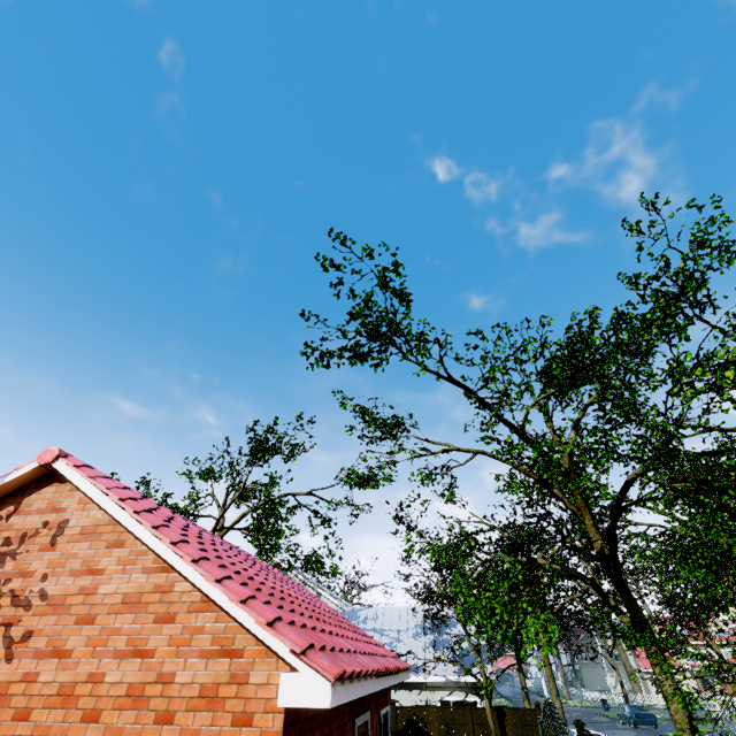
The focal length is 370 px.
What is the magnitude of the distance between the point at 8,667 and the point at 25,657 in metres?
0.23

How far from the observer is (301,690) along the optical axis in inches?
163

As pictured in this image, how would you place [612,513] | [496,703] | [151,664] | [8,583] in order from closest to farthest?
[151,664] → [8,583] → [612,513] → [496,703]

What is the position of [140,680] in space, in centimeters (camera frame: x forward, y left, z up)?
(473, 292, -401)

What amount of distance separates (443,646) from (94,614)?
20292 millimetres

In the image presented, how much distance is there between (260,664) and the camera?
182 inches

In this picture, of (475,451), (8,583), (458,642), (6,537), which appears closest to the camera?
(8,583)

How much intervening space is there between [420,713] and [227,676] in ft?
56.5

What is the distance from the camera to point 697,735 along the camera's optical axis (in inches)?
261

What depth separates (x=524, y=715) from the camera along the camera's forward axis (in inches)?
628

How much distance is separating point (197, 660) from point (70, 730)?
5.31 feet

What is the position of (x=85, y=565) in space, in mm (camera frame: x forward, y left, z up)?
(5785, 4438, -3100)

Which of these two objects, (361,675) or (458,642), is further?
(458,642)

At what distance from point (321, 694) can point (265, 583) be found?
3558 mm

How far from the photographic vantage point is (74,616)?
5.34 metres

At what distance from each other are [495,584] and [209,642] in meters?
9.51

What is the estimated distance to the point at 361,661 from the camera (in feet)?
20.1

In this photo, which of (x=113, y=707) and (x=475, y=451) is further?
(x=475, y=451)

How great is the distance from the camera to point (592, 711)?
4091 cm

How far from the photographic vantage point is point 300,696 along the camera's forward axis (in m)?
4.12

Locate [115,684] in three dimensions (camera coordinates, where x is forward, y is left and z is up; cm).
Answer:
(474, 325, -408)

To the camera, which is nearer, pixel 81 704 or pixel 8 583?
pixel 81 704

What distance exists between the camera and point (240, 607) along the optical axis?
15.6 ft
